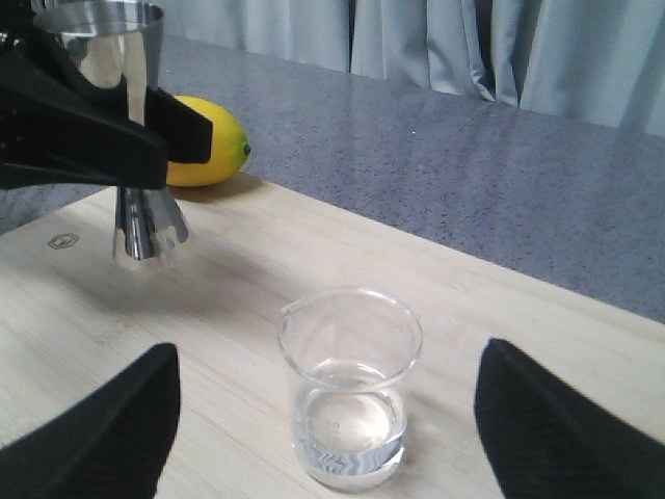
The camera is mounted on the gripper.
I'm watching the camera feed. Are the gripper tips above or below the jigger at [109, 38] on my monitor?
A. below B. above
A
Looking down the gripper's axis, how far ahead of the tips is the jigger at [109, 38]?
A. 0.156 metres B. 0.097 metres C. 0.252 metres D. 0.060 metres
B
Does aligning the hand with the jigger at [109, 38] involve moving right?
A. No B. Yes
A
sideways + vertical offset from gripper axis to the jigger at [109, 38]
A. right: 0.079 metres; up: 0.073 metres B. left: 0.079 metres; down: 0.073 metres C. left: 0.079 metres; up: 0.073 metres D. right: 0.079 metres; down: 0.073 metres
C
